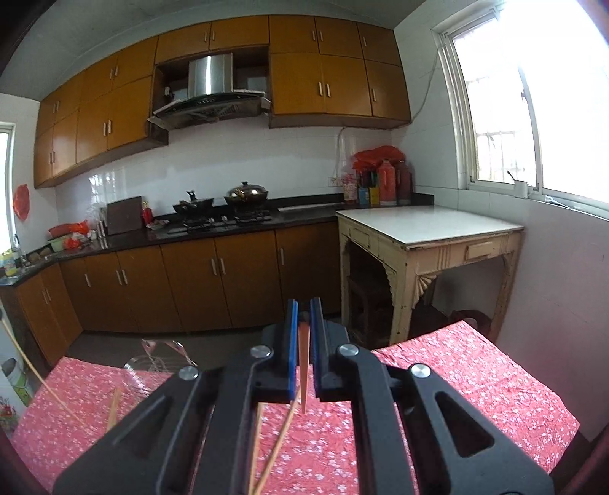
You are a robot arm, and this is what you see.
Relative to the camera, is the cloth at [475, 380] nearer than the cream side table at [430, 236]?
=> Yes.
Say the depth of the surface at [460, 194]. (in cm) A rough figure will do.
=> 125 centimetres.
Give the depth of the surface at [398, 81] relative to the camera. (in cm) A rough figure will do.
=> 145 centimetres.
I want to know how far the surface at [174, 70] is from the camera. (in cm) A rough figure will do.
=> 126 centimetres.
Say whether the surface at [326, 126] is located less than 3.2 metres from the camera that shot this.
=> Yes.
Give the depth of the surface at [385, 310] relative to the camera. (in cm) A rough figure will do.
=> 117 centimetres.
